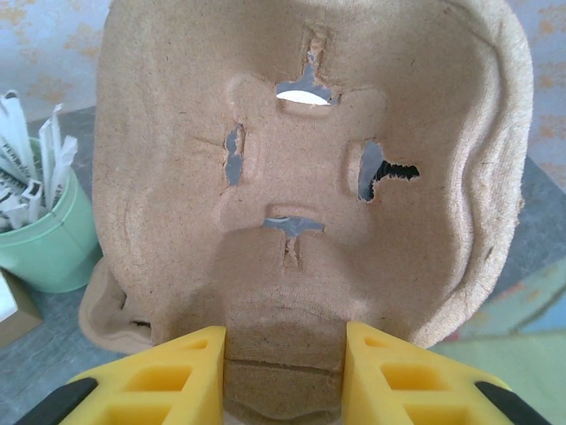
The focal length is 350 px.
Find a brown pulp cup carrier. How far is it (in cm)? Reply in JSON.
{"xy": [301, 159], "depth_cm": 11.6}
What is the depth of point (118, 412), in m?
0.058
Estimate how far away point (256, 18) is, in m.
0.090
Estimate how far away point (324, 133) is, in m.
0.113
